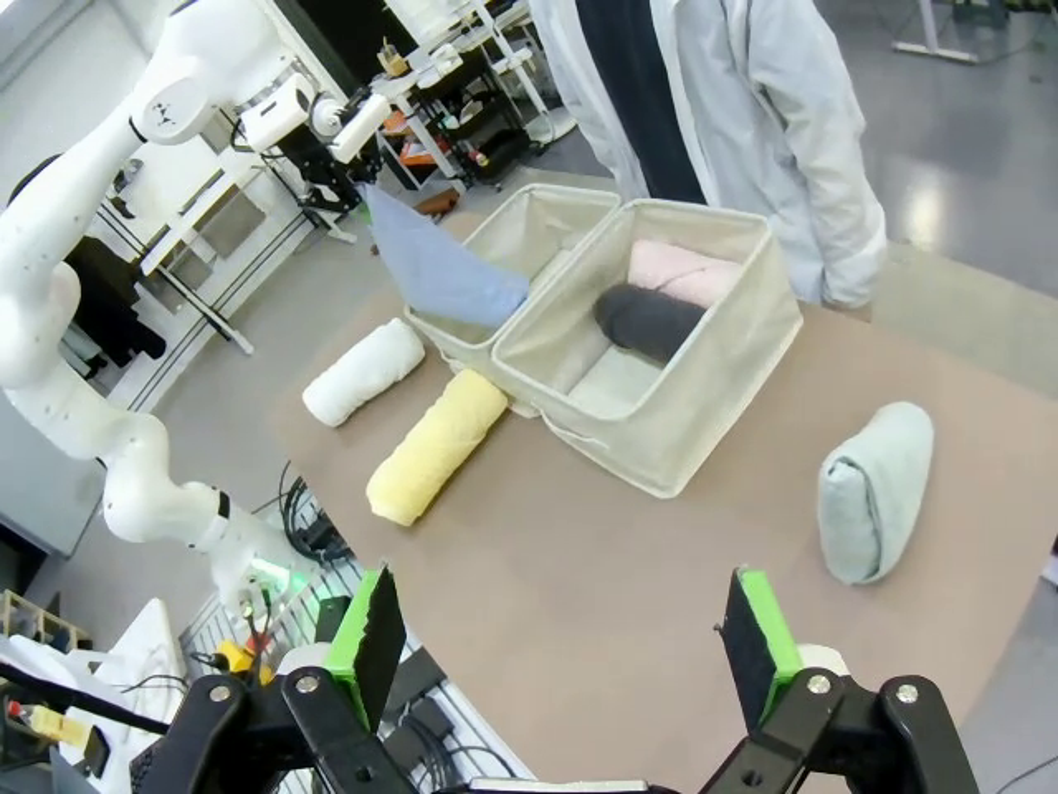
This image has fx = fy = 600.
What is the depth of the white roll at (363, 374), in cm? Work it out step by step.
Real size ~ 8.1 cm
Edges: (347, 353), (377, 392)
Apparent size = sqrt((377 - 347)**2 + (392 - 353)**2) = 49 px
Depth = focal length * real size / apparent size = 600 * 8.1 / 49 = 99.2 cm
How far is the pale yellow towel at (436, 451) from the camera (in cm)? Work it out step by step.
Real size ~ 7.5 cm
Edges: (410, 430), (457, 467)
Apparent size = sqrt((457 - 410)**2 + (467 - 430)**2) = 60 px
Depth = focal length * real size / apparent size = 600 * 7.5 / 60 = 75.0 cm
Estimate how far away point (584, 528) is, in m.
0.64
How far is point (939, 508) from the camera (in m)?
0.46
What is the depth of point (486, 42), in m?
2.91
